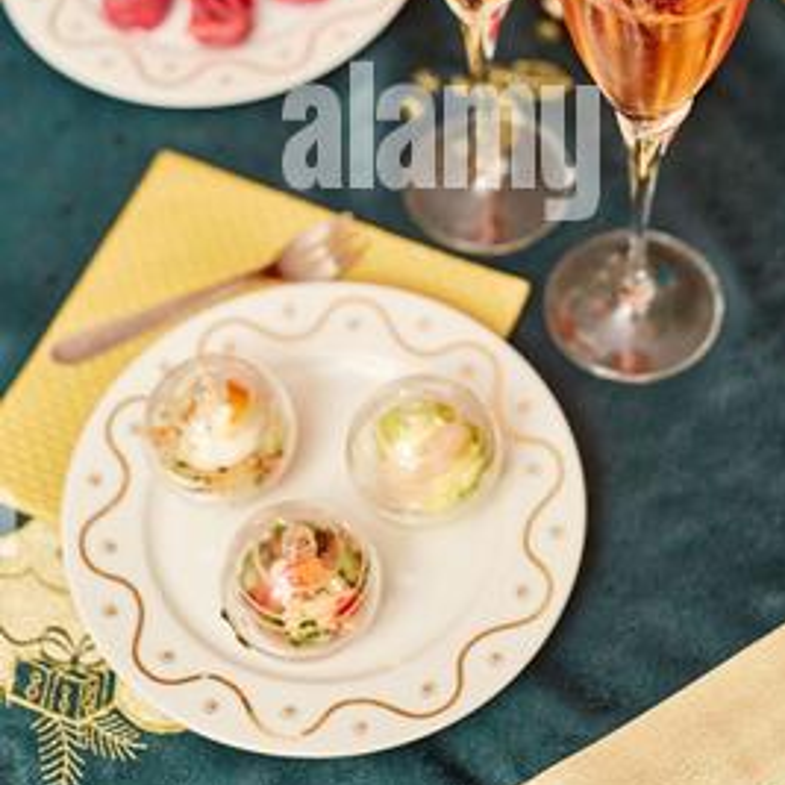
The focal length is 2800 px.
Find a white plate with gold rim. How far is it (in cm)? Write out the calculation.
Pixel: (427, 571)
Edge pixels: (74, 589), (580, 477)
Size in pixels = sqrt((580 - 74)^2 + (589 - 477)^2) = 518 px
Actual size: about 19.4 cm
Distance = focal length * actual size / size in pixels = 2800 * 19.4 / 518 = 104.9 cm
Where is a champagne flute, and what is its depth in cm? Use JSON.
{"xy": [651, 72], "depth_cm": 98.8}
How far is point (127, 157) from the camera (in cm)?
118.1
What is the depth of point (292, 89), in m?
1.191
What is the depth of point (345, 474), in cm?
107.9
